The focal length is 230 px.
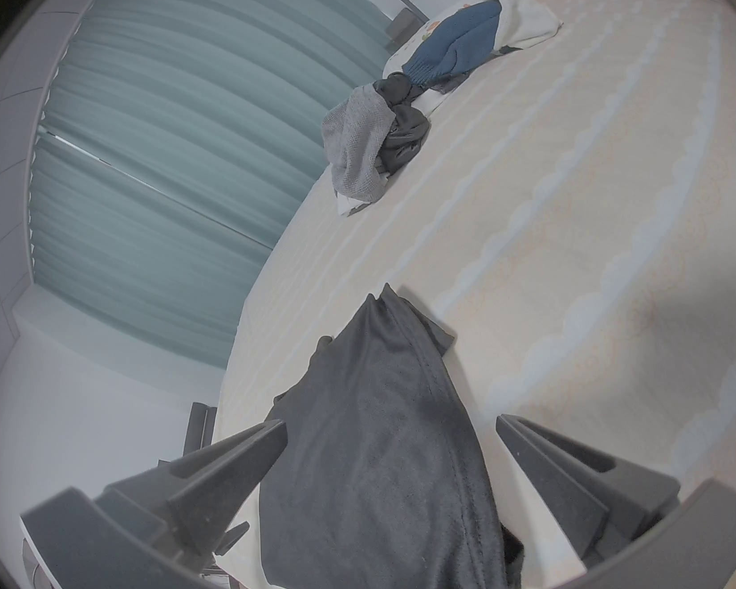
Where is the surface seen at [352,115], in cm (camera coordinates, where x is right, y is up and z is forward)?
(-2.7, 26.2, 29.0)

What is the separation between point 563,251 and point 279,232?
5.563ft

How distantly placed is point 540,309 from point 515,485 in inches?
3.53

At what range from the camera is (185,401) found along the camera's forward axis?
182.7 centimetres

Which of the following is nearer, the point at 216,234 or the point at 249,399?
the point at 249,399

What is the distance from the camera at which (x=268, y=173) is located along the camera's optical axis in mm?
1320

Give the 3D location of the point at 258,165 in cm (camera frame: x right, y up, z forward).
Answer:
(-69.4, 80.3, 127.7)

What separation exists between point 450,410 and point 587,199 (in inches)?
5.88

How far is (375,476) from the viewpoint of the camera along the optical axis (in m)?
0.123

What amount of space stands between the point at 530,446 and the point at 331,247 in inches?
15.72

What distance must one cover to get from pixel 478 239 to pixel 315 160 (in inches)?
58.52

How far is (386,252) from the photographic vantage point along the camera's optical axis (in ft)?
0.826

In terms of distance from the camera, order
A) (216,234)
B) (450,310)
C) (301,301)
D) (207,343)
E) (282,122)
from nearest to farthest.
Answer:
1. (450,310)
2. (301,301)
3. (282,122)
4. (216,234)
5. (207,343)

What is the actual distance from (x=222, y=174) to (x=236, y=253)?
1.867 feet

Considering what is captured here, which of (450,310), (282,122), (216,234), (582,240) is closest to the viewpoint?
(582,240)

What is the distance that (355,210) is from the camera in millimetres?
395

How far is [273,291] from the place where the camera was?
0.714m

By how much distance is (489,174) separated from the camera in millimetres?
172

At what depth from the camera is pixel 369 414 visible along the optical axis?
150 mm

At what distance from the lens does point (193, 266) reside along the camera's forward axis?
1.556 m

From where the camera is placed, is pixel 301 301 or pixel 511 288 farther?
pixel 301 301

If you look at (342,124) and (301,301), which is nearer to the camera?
(342,124)

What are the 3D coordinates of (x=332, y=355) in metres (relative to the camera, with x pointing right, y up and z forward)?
(-0.034, -0.057, 0.212)
